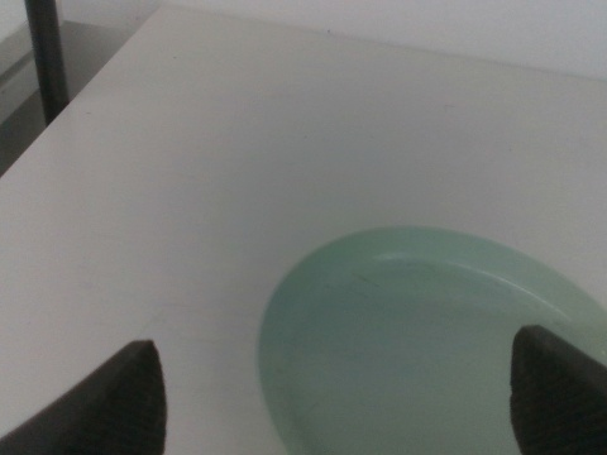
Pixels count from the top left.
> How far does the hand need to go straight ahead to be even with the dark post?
12 in
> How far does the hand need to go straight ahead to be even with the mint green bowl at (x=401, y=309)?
6 in
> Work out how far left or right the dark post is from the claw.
8 in to the left
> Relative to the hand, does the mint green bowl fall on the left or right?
Right
